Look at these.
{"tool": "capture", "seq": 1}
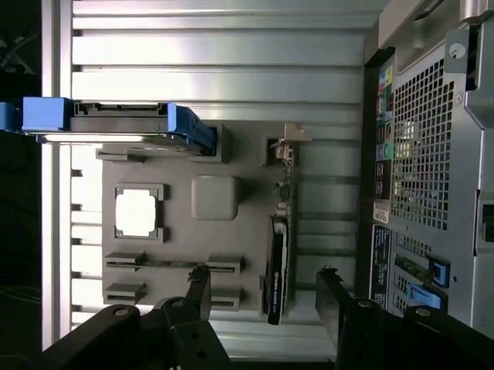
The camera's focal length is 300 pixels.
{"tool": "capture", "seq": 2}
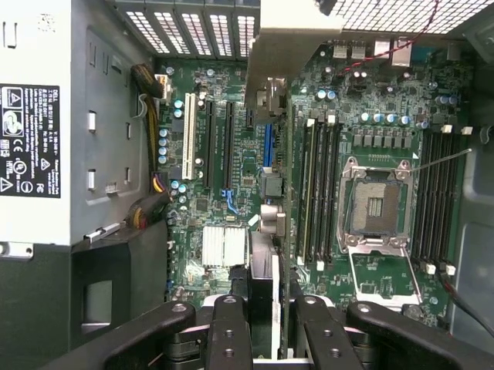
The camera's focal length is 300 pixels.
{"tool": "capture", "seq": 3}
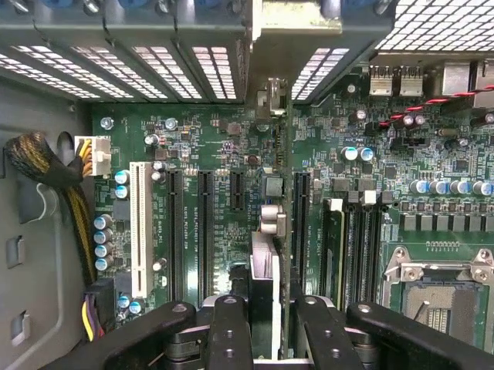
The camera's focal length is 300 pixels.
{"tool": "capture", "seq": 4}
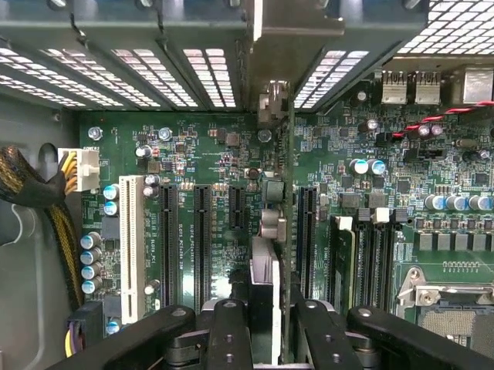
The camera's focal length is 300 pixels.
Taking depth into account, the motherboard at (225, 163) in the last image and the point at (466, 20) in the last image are 12.5 cm apart.
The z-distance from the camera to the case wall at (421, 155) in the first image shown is 21.7 cm.
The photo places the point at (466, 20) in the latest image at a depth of 10.8 cm.
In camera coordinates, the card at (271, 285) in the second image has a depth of 11.8 cm.
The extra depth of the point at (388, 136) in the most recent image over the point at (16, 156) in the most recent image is 4.6 cm.
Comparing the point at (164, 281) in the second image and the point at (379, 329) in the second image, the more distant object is the point at (164, 281) in the second image.
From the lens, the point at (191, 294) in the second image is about 32.7 cm away.
